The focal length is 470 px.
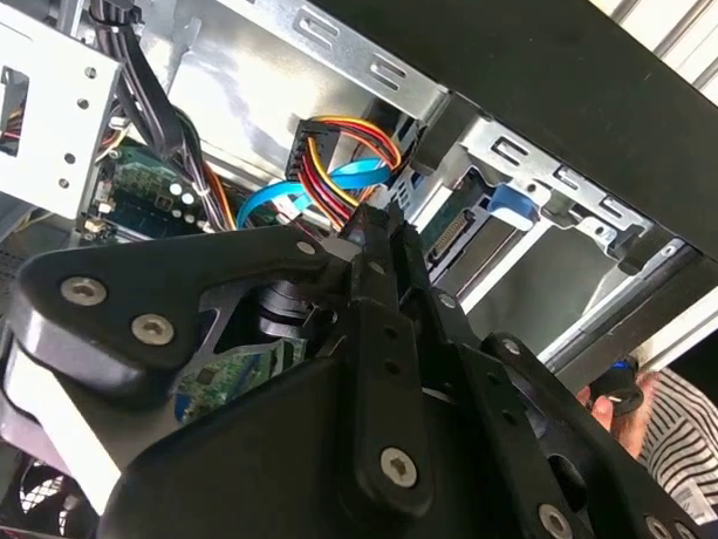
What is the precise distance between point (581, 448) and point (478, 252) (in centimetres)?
10.3

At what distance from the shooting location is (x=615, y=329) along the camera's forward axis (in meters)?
0.189

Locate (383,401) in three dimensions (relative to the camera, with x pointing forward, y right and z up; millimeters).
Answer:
(74, 4, -21)

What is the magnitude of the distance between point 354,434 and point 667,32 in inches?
13.41

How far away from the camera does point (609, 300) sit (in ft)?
0.623

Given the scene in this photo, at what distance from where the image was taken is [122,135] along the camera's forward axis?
0.276 m

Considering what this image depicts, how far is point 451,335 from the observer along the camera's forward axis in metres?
0.113

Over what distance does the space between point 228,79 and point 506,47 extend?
0.705ft

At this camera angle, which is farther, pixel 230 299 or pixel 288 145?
pixel 288 145

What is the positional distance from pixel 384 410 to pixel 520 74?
10.2 centimetres

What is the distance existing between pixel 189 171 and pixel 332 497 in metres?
0.219

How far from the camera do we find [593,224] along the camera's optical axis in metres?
0.176

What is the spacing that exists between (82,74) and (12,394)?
10.1cm

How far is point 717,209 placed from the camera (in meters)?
0.156

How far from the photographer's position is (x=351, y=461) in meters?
0.063

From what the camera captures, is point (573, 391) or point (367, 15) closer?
point (367, 15)

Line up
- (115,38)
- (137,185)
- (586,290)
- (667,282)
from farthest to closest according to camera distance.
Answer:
(137,185), (586,290), (667,282), (115,38)

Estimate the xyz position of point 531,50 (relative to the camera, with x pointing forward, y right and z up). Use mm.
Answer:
(124, 46, 59)

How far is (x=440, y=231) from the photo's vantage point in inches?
7.49

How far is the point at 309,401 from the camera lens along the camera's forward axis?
0.249ft

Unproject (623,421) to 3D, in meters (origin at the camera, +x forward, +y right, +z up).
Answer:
(0.447, 0.254, -0.145)

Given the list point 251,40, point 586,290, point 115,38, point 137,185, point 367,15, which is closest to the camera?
point 367,15

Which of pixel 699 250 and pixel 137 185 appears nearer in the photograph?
pixel 699 250
